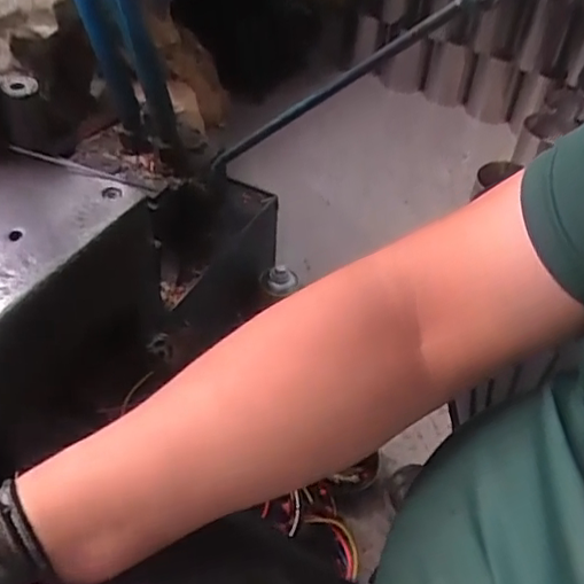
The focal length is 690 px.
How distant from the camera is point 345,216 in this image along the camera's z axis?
1.42 meters

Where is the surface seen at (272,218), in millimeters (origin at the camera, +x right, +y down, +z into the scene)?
(-28, -106, 1009)

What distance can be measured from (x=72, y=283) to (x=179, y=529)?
0.34 metres

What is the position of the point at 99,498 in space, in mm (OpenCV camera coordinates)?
(-100, 107, 357)

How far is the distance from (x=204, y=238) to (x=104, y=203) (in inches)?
8.83

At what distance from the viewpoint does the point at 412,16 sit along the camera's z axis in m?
1.66

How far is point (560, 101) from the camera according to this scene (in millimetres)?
1483

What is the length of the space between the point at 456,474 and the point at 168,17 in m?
1.19

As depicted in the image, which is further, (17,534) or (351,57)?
(351,57)

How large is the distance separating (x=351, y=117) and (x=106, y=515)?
3.928ft

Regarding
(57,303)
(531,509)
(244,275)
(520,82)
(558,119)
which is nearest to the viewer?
(531,509)

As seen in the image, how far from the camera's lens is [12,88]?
2.274 feet

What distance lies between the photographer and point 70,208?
0.68 metres

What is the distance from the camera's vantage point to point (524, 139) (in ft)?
4.63

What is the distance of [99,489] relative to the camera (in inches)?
14.15

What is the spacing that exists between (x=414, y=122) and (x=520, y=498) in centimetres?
136.2

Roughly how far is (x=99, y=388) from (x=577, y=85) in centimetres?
125.8

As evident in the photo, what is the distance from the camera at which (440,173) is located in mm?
1581

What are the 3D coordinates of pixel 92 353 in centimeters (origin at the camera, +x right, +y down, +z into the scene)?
(-20.9, 6.5, 73.3)

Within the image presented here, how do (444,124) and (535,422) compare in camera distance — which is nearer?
(535,422)

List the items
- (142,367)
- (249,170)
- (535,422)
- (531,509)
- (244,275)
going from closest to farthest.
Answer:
(531,509)
(535,422)
(142,367)
(244,275)
(249,170)

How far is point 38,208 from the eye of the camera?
2.201ft
